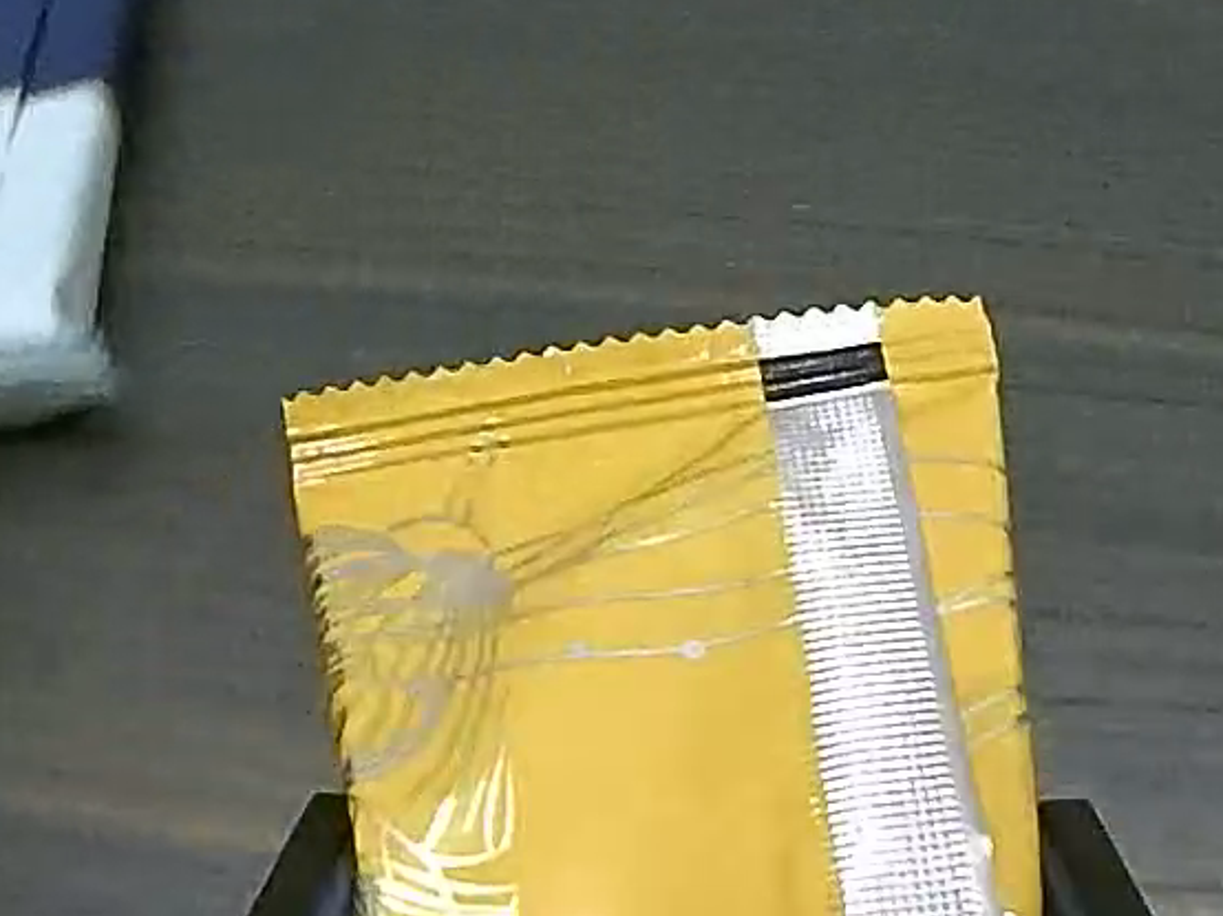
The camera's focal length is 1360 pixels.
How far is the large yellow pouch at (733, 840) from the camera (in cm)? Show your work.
True size ≈ 5.4 cm
Endpoints: (359, 884), (1035, 805)
Size in pixels = √((1035 − 359)² + (884 − 805)²) = 681 px
Depth = focal length × true size ÷ size in pixels = 1360 × 5.4 ÷ 681 = 10.8 cm
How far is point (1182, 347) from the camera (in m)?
0.167
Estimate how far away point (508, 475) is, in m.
0.116
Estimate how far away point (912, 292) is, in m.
0.171
